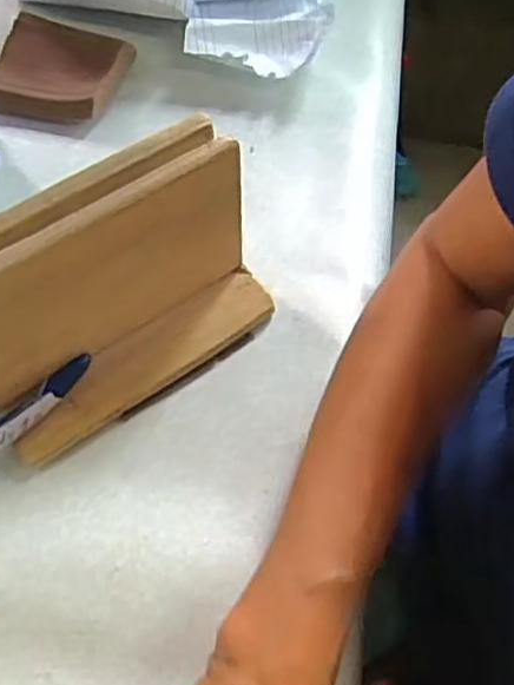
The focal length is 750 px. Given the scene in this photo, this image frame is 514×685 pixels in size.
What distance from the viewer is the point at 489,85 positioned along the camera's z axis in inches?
60.48

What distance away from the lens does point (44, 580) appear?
0.355 meters

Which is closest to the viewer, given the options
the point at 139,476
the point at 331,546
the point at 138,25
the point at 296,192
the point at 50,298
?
the point at 331,546

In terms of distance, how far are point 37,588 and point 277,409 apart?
14.6 centimetres

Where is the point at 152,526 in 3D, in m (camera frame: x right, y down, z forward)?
(-0.051, 0.088, 0.373)

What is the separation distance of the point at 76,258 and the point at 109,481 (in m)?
0.118

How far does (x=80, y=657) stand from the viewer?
0.346 metres

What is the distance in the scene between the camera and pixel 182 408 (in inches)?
16.01

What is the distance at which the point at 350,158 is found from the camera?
0.497m

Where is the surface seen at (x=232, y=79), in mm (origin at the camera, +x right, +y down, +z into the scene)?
(-18, -192, 531)

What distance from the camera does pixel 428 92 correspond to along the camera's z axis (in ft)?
5.009

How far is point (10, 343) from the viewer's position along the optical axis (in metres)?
0.353

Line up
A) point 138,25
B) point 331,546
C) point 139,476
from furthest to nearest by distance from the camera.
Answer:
point 138,25 > point 139,476 > point 331,546

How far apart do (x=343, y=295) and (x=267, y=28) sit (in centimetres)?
21.3

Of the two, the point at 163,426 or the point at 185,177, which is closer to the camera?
the point at 185,177

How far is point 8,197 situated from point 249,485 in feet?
0.804

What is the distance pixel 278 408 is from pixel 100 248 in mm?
132

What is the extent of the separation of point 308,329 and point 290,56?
0.696ft

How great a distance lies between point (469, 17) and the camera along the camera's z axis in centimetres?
145.1

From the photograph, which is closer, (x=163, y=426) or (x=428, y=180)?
(x=163, y=426)

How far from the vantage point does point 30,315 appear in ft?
1.141

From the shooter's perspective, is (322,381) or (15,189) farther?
(15,189)

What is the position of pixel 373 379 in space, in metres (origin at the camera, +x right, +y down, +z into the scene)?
(0.054, 0.016, 0.357)
